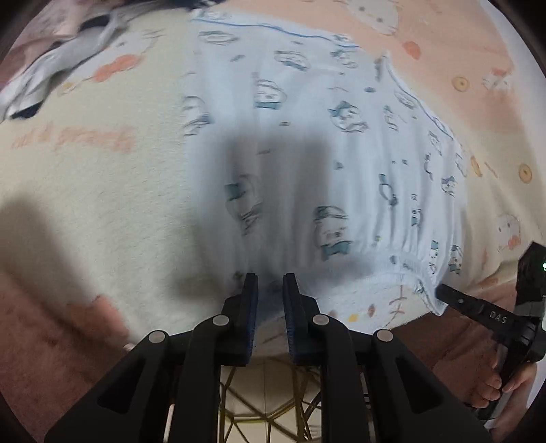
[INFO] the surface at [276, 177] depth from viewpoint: 12.0 cm
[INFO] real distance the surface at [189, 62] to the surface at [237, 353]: 16.8 cm
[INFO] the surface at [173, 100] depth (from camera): 9.9 cm
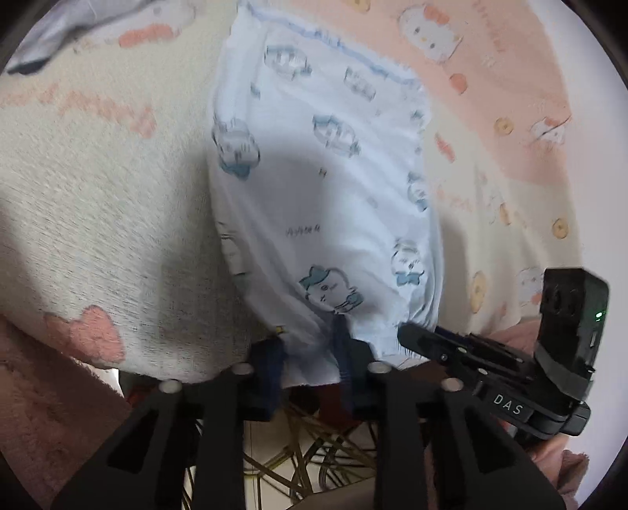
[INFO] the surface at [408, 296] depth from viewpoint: 17.1 cm
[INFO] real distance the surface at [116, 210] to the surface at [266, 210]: 8.7 cm
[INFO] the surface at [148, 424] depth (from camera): 5.1 cm
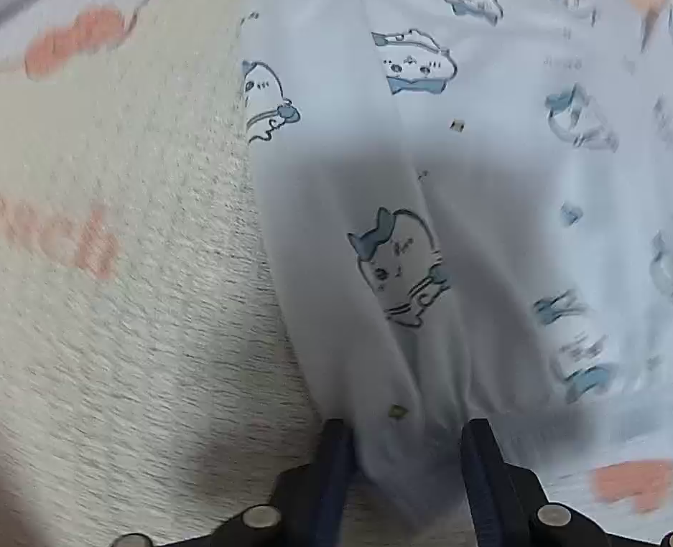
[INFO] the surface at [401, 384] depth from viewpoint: 9.9 cm
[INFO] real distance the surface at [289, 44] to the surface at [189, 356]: 9.2 cm
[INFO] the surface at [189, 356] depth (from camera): 9.5 cm
